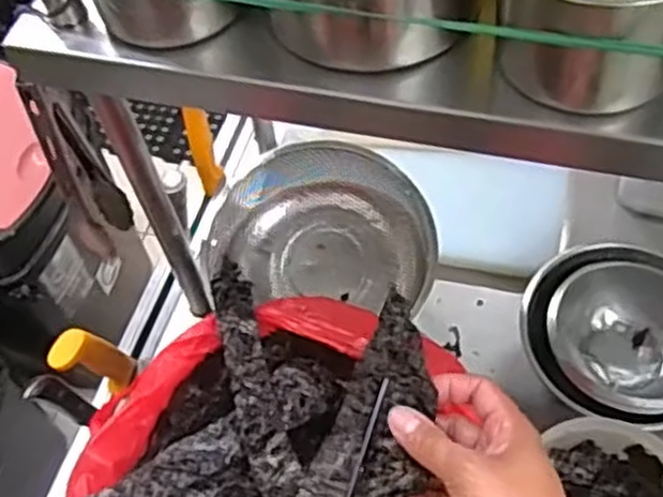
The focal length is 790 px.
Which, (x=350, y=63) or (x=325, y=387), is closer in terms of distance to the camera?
(x=350, y=63)

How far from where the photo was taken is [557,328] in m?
0.766

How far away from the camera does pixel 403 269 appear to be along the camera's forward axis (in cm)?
79.9

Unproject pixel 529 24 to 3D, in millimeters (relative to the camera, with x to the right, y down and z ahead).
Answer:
(111, -125, 434)

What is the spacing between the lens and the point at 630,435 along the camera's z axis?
0.625 meters

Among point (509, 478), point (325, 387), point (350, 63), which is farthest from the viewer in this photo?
point (325, 387)

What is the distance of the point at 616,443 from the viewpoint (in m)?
0.630

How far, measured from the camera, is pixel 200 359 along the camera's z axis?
631mm

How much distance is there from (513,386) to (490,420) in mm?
315

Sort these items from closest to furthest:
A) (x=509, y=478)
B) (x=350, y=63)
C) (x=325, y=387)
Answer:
1. (x=509, y=478)
2. (x=350, y=63)
3. (x=325, y=387)

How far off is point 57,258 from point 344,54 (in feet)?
3.636

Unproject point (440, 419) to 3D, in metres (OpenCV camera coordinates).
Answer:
(0.073, 0.113, 0.525)

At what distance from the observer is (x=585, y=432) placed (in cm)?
63.9

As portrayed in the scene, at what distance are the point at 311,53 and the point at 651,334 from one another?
49.5cm

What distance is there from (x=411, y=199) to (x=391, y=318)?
0.268 meters

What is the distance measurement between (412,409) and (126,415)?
0.706ft

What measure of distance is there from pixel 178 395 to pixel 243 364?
0.253 feet

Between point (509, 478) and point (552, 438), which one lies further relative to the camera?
point (552, 438)

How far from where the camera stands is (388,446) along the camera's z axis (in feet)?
1.648

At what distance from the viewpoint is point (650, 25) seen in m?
0.402

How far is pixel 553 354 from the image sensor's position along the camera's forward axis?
2.466ft

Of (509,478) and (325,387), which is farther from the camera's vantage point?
(325,387)

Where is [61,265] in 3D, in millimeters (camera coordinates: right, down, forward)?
(-499, 30, 1489)
